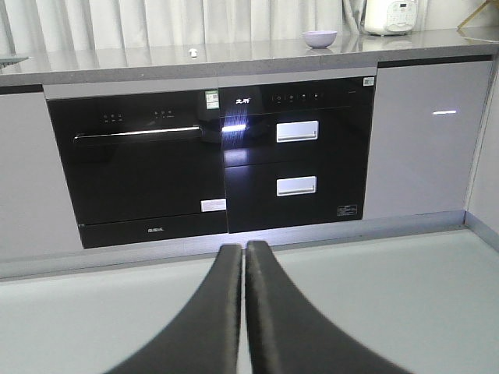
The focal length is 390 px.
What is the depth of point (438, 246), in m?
1.67
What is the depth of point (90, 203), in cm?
149.0
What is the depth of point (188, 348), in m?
0.07
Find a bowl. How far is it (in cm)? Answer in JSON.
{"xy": [317, 39], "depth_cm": 148.2}
